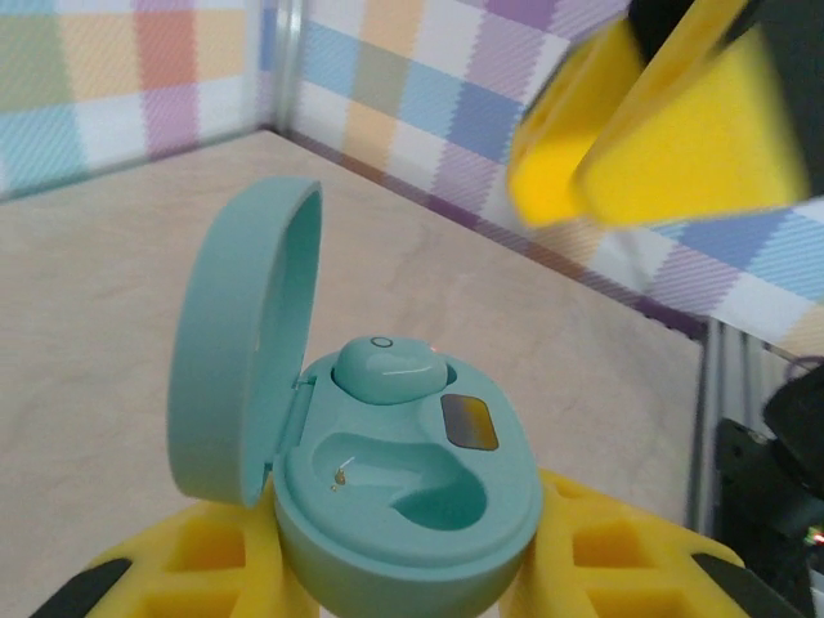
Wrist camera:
Prompt: Thinking about the pale blue oval charging case at (x=395, y=453), would the lid at (x=250, y=292) need to go farther away from the camera or closer to the camera to end up in the same spot?
A. closer
B. farther
Response: B

Prompt: The pale blue oval charging case at (x=395, y=453) stays put; if you carried the lid at (x=250, y=292) there, would you move it right or left across the image?
A. right
B. left
Response: A

Prompt: Horizontally in the photo, is the path from the earbud at (x=381, y=370) to the lid at (x=250, y=292) to the right or to the left?
A. left
B. right
Response: A

Prompt: Would getting the lid at (x=250, y=292) to the earbud at (x=381, y=370) involve moving it closer to the camera or farther from the camera?
A. closer
B. farther
Response: B

Prompt: What vertical direction in the picture is the pale blue oval charging case at (x=395, y=453) from the lid at (x=250, y=292), up or down?
A. down
B. up
Response: A

